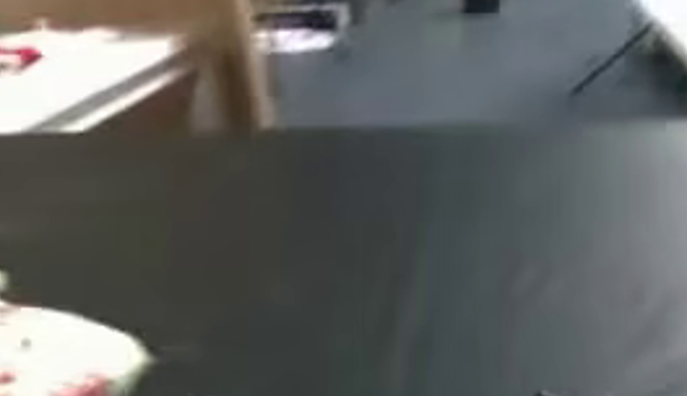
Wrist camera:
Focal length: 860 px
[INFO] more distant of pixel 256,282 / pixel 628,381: pixel 256,282
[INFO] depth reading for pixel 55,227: 58 cm
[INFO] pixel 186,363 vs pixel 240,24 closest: pixel 186,363
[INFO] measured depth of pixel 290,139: 68 cm
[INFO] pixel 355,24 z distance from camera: 536 cm
